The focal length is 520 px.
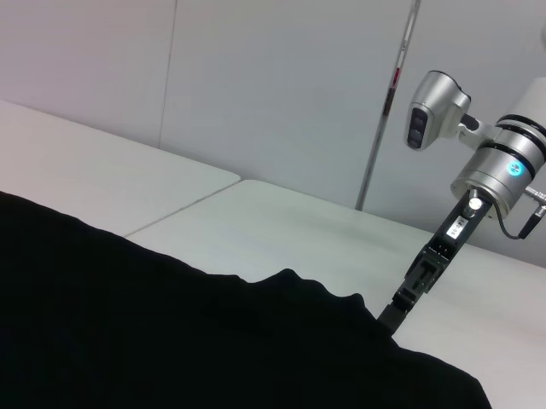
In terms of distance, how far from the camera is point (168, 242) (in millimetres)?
600

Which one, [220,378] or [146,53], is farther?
[146,53]

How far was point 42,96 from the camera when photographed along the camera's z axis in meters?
1.017

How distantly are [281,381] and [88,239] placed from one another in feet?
0.902

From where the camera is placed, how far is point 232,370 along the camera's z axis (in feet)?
1.283

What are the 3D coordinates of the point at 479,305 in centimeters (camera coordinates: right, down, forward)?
(24.7, 11.4, 61.0)

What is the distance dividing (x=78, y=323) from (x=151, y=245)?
180 mm

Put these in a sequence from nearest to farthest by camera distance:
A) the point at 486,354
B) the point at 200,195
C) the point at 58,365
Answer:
the point at 58,365 < the point at 486,354 < the point at 200,195

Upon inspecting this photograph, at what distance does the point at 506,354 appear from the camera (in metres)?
0.513

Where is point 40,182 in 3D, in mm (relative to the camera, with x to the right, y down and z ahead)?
(-299, -33, 693)

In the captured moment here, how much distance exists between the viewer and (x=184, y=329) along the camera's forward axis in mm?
428

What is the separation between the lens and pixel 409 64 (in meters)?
0.784

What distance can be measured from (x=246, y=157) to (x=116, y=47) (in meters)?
0.307

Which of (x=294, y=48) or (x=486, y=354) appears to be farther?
(x=294, y=48)

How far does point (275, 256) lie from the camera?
2.046ft

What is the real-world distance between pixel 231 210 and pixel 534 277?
43.2 cm

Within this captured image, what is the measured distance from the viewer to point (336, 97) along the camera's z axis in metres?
0.832

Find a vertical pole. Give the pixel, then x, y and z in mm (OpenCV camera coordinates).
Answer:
(384,112), at (183, -150, 814)
